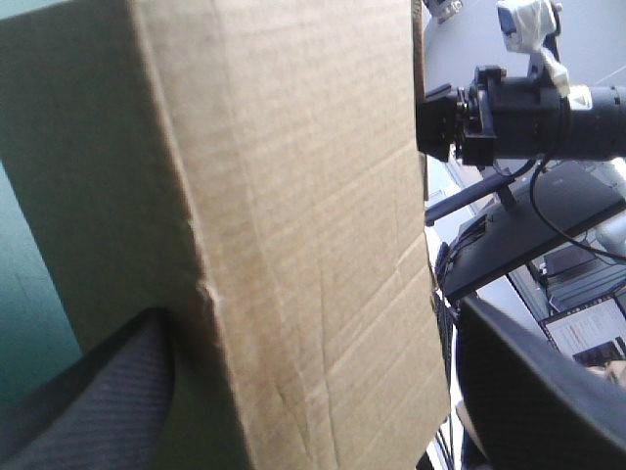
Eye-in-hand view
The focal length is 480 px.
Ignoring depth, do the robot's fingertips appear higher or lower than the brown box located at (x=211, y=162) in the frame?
Lower.
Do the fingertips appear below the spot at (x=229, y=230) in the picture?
Yes.
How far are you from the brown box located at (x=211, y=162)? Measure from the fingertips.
About 2.0 inches.
